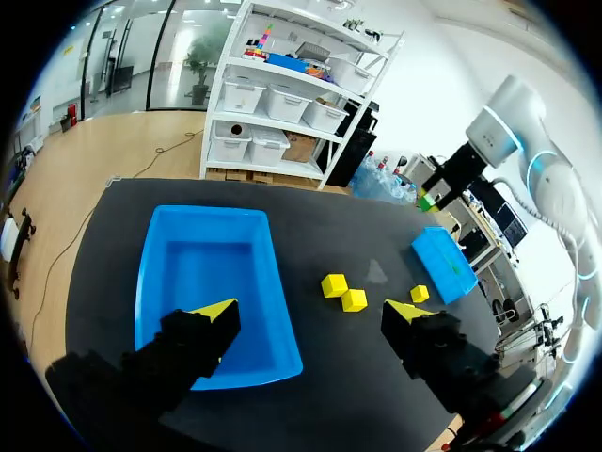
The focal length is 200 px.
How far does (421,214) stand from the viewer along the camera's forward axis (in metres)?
0.770

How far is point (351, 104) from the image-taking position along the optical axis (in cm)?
152.0

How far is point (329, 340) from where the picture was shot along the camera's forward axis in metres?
0.272

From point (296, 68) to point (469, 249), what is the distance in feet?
8.344

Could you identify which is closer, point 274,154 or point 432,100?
point 274,154

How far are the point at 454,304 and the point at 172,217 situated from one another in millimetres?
717

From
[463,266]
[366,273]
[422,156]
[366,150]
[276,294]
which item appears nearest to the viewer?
[276,294]

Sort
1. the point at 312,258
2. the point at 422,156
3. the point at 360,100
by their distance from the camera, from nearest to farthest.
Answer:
the point at 312,258 < the point at 360,100 < the point at 422,156

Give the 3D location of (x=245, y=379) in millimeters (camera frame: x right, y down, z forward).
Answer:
(-61, 140, 141)

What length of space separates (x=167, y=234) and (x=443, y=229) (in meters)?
0.750

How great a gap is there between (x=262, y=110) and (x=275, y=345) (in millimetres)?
1536

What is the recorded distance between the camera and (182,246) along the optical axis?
26.9cm

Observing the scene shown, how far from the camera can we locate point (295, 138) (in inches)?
60.83

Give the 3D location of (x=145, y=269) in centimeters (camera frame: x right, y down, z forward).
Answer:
(-18.6, 4.4, 16.3)

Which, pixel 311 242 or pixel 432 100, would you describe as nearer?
pixel 311 242

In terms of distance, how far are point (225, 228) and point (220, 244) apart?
37 millimetres

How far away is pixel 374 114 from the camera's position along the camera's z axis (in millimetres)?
1890

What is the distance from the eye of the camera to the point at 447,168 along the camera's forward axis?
32.4cm

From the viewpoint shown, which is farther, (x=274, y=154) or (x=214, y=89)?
(x=274, y=154)

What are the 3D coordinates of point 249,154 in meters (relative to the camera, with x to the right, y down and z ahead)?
(-0.491, -0.613, 1.478)

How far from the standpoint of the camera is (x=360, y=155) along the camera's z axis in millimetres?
1809

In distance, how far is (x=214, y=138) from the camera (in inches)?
46.01

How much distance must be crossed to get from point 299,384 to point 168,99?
2964 mm
